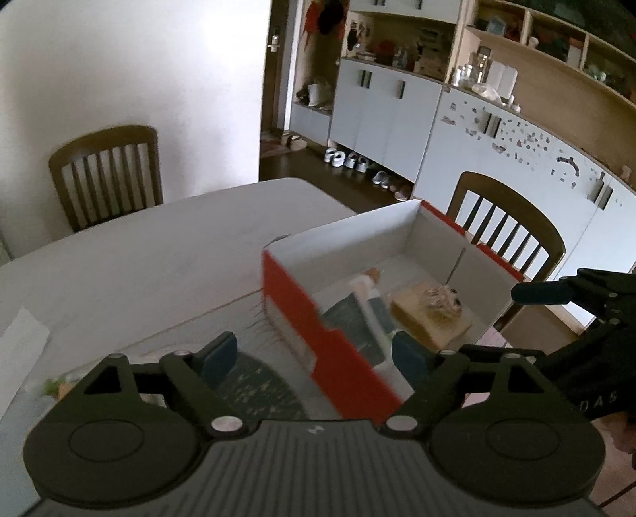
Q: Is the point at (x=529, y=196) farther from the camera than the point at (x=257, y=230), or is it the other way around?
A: The more distant is the point at (x=529, y=196).
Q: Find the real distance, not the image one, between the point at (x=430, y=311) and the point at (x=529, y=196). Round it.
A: I get 163 cm.
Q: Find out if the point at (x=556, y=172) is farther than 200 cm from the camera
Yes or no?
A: No.
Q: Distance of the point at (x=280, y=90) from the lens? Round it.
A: I'd say 280 cm.
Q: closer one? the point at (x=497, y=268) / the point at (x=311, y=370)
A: The point at (x=311, y=370) is nearer the lens.
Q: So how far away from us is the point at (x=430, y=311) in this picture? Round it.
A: 38 cm from the camera.
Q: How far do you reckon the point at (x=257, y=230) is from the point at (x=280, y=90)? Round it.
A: They're about 292 cm apart.
